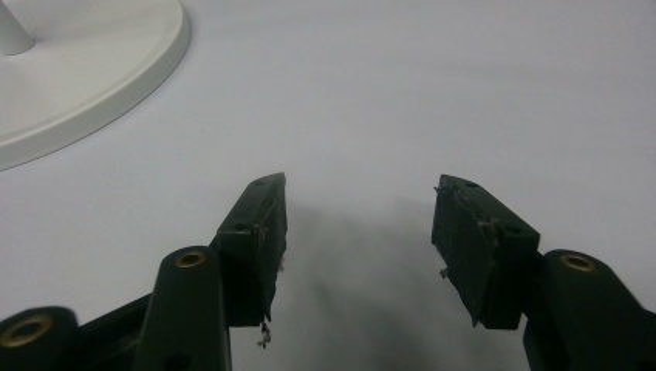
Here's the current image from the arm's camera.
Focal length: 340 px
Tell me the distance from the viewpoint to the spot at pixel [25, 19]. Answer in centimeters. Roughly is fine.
24 centimeters

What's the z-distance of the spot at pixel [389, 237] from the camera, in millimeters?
131 millimeters

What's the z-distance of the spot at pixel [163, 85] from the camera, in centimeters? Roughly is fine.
20 centimeters

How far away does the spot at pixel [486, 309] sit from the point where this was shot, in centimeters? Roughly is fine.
7 centimeters

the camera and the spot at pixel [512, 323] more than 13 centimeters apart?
no

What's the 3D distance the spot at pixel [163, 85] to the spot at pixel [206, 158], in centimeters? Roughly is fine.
7 centimeters

